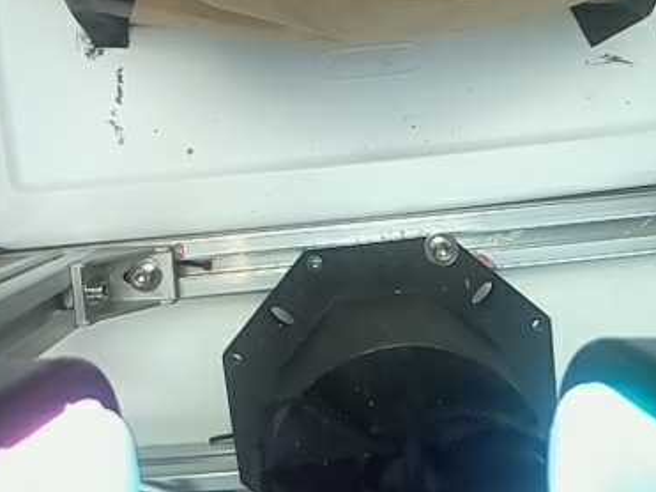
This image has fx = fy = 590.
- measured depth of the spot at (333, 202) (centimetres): 27.4
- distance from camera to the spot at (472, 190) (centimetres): 27.0
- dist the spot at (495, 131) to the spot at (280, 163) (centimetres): 10.1
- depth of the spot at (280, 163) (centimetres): 27.4
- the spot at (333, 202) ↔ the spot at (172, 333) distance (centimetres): 10.3
